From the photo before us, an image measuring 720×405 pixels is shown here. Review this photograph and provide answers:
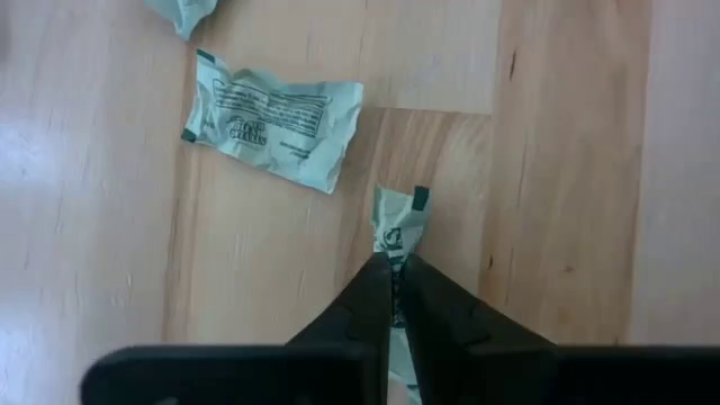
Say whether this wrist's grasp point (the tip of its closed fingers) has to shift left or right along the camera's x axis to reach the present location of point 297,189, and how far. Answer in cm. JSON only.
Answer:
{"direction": "left", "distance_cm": 3.1}

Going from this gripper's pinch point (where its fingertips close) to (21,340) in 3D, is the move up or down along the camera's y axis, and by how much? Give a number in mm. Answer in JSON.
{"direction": "down", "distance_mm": 27}

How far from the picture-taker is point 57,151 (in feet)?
0.411

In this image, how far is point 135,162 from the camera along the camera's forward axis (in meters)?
0.122

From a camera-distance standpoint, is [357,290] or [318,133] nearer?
[357,290]

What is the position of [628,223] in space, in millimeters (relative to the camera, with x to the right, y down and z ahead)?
(78, 5, 106)

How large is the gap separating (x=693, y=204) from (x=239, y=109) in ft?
0.450

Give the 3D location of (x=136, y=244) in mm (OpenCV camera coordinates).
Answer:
(-76, 13, 121)

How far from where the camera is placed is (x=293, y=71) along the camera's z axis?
0.117m

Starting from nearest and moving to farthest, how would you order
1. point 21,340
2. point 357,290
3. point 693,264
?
point 357,290
point 693,264
point 21,340

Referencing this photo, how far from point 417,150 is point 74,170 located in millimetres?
117

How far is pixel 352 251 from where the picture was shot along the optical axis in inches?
4.46

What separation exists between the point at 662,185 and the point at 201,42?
0.491ft

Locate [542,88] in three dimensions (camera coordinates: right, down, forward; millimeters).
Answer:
(54, -36, 109)

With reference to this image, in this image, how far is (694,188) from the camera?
10.4cm

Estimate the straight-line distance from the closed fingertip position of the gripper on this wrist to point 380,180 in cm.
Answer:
2.8

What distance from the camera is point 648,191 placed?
4.14 inches

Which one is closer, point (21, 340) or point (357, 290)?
point (357, 290)

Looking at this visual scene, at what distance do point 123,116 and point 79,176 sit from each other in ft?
0.084

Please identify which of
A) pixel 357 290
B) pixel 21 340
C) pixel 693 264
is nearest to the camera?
pixel 357 290

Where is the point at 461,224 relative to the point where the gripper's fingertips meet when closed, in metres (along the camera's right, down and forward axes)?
(0.020, -0.013, 0.001)

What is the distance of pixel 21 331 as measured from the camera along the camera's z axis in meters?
0.124

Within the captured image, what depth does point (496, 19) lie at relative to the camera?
111mm

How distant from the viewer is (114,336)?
4.75 inches

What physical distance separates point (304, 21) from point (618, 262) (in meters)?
0.121

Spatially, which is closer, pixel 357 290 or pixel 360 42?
pixel 357 290

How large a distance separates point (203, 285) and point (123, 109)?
0.217 feet
